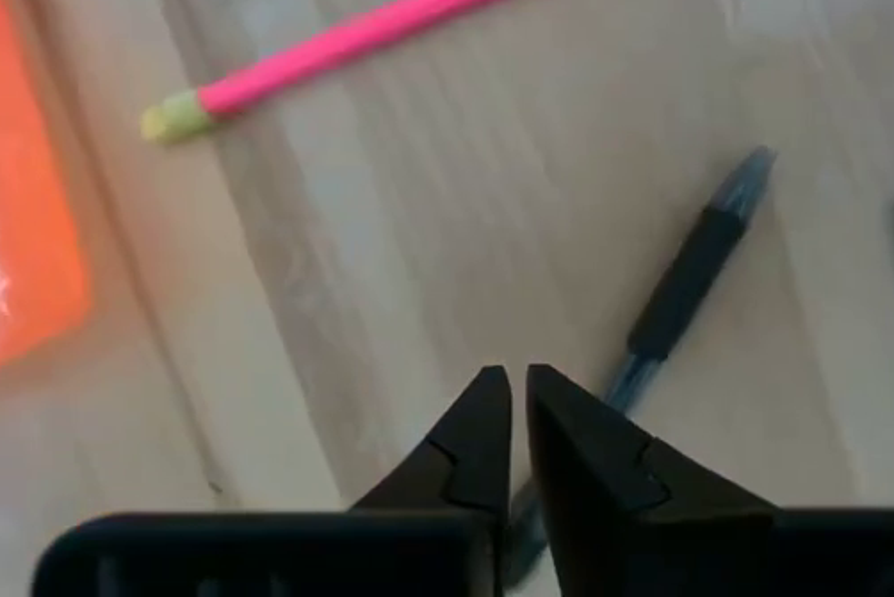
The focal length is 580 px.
Q: If the pink pencil seen at column 365, row 36 is tapped gently on its left side as the camera sees it, so it shifts a bit, are the black pen seen at column 690, row 280 and the pink pencil seen at column 365, row 36 closer together or further apart afterwards?
A: closer together
Q: Does a tool sliding straight from the pink pencil seen at column 365, row 36 to the black pen seen at column 690, row 280 move toward the image's right edge?
A: yes
